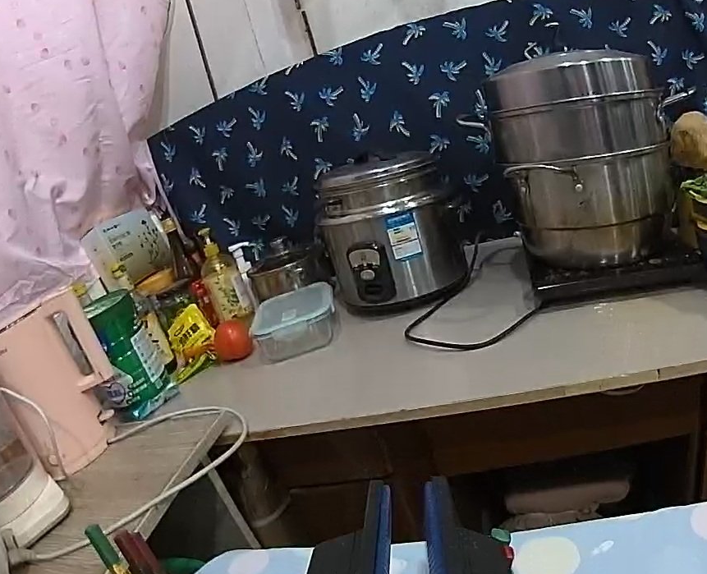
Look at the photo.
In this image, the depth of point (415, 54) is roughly 99 centimetres.
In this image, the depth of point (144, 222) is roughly 120 centimetres.
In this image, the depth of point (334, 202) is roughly 87 centimetres.
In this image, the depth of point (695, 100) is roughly 82 centimetres.
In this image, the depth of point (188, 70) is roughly 123 centimetres.
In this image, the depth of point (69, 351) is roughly 68 centimetres.
